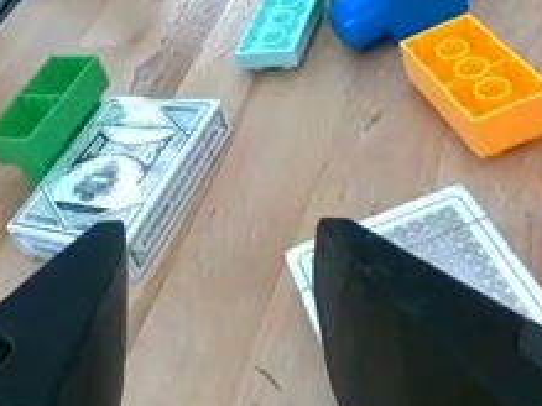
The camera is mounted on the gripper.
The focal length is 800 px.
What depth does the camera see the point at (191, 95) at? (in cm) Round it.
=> Approx. 41 centimetres
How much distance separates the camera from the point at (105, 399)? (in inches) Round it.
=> Approx. 3 inches
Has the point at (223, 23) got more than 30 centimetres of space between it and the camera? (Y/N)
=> Y
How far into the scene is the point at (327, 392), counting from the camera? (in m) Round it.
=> Approx. 0.27 metres
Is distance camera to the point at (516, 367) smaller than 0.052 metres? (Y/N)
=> N
